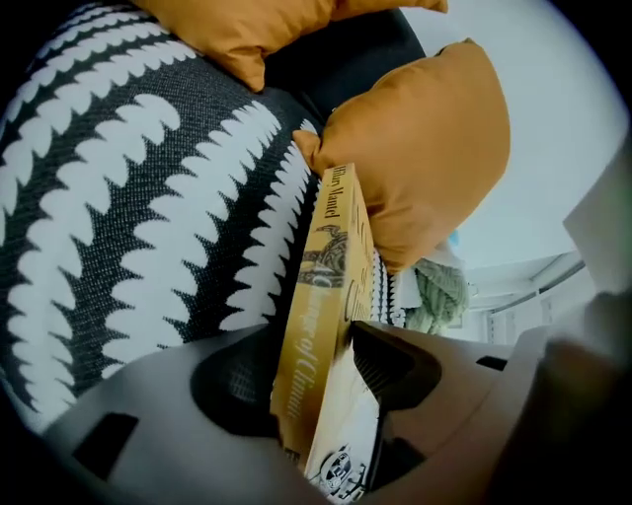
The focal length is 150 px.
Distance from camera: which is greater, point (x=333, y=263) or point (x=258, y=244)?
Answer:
point (x=258, y=244)
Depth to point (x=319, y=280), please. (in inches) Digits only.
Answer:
3.3
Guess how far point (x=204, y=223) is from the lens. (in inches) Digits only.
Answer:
3.1
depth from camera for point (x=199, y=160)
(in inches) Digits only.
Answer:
2.9
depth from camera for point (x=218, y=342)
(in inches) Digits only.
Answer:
2.9
